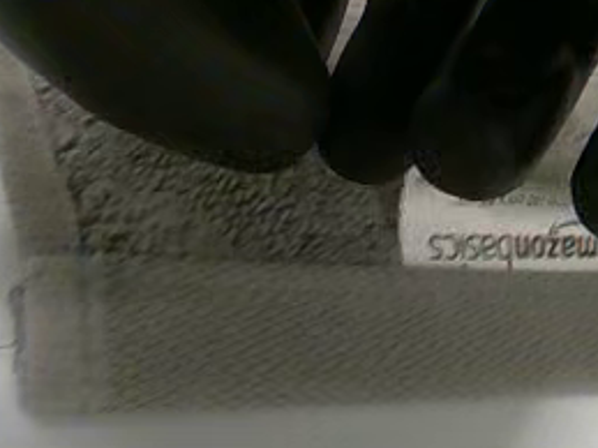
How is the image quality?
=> The image is rather soft and grainy, with muted colours.
Depth ordering question: the white brand label at (520,245) in front of the spot at (77,317) relative to the camera?
=> no
The spot at (107,255) to the white brand label at (520,245), how far? Use a full sentence.
=> Measured point to point, the spot at (107,255) and the white brand label at (520,245) are 6.7 cm apart.
Tell me how far into the scene the spot at (47,132) sits, measured from the camera. Use a full sentence.
=> Seen from the camera, the spot at (47,132) lies at a depth of 13.4 cm.
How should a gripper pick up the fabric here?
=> Pinch a fold of it gently between the fingers and lift slowly so it doesn't slip.
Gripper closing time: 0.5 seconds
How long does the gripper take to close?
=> The gripper takes 0.5 seconds to close.
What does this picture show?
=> Dark gripper fingers are over a grey textured cloth with a woven border and a white amazonbasics label that appears upside down.
